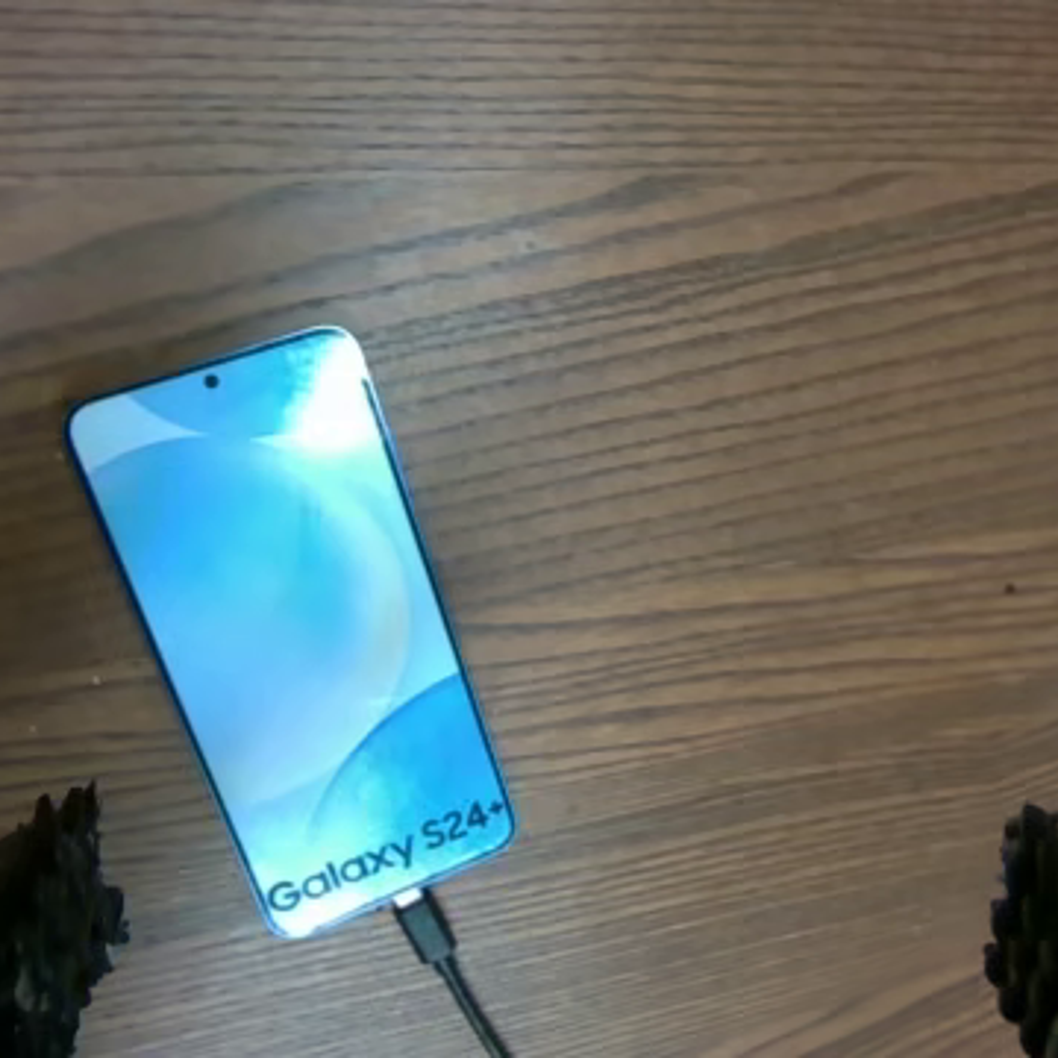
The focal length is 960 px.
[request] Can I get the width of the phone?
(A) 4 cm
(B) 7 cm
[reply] B
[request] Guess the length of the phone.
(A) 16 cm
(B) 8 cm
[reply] A
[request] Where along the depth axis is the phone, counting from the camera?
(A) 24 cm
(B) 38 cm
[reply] A
